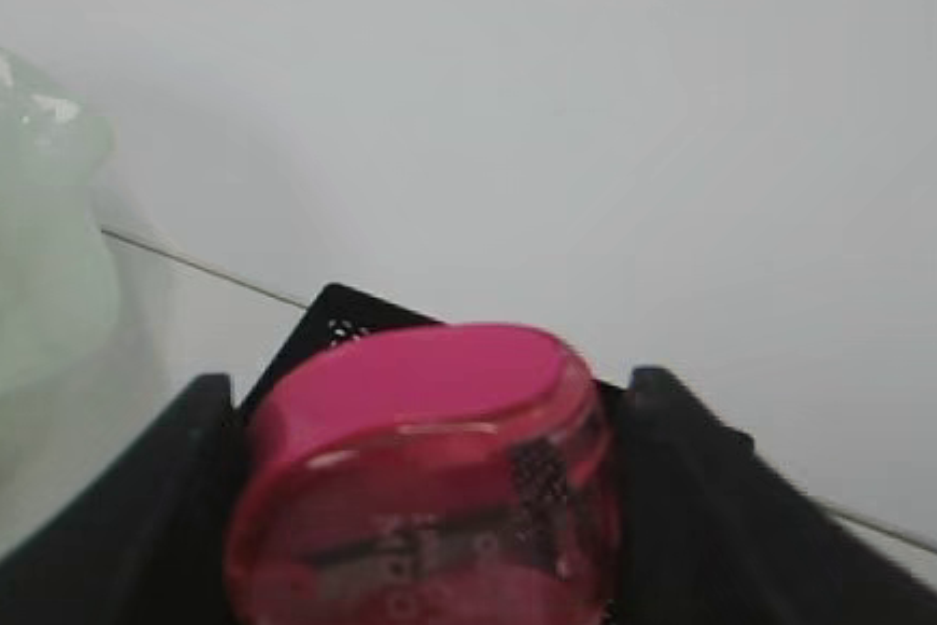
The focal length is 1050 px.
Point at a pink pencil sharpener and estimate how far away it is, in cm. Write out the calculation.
Pixel: (425, 503)
Edge pixels: (235, 509), (617, 509)
Size in the image = 617 - 235 = 382 px
Actual size ≈ 3.9 cm
Depth = focal length * actual size / size in the image = 1050 * 3.9 / 382 = 10.7 cm
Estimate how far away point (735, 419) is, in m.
0.288
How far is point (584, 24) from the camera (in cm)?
42.4
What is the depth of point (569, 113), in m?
0.383
